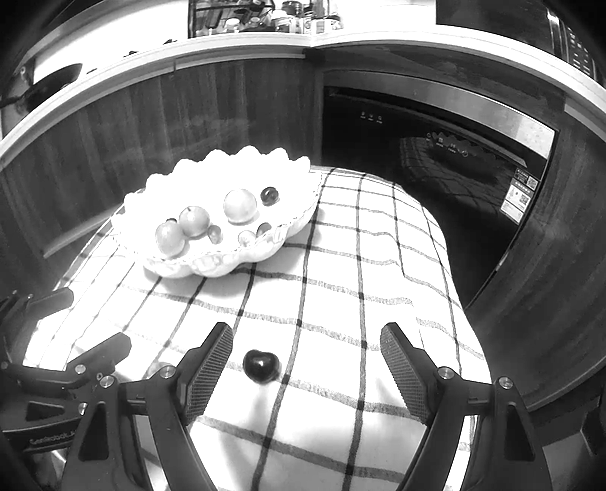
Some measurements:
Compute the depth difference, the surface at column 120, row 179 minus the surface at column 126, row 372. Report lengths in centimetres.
Roughly 29.1 cm
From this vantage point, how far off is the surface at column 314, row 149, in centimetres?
Roughly 70.1 cm
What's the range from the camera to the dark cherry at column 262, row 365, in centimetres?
Roughly 15.7 cm
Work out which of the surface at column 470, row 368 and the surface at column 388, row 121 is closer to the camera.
The surface at column 470, row 368
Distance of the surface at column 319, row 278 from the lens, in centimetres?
Roughly 24.4 cm
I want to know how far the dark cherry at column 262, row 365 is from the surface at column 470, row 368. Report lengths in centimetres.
Roughly 18.3 cm
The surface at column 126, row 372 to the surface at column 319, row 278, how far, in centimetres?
Roughly 22.4 cm
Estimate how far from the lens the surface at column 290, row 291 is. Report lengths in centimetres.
Roughly 23.4 cm
